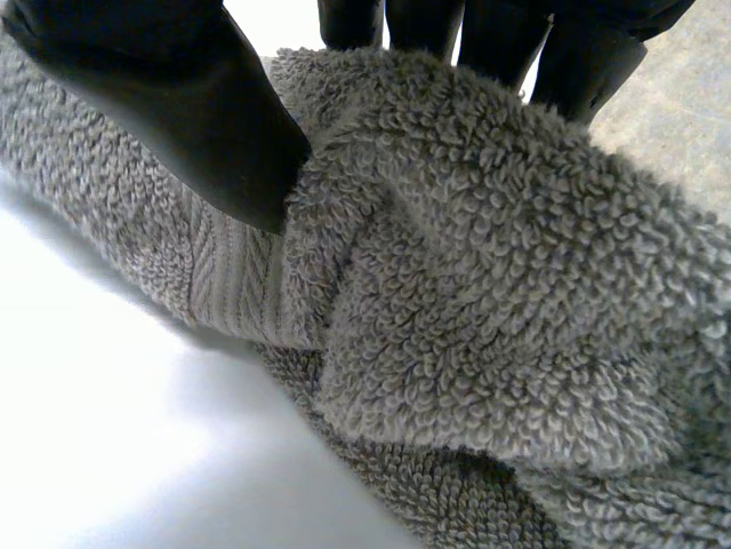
In the real scene, the spot at pixel (684, 140) and the spot at pixel (723, 208) are separated by 0.110m, point to point.
The range from the camera to the spot at pixel (707, 105) is 0.590m.
The range from the camera to the spot at pixel (685, 109) is 0.612m.
The distance separating the spot at pixel (679, 144) and the spot at pixel (685, 109) is roughly 0.047m.
The photo places the spot at pixel (723, 208) at a depth of 0.570m.
The scene depth at the spot at pixel (679, 144) is 0.618m.
From the lens, the spot at pixel (684, 140) is about 0.612m away.
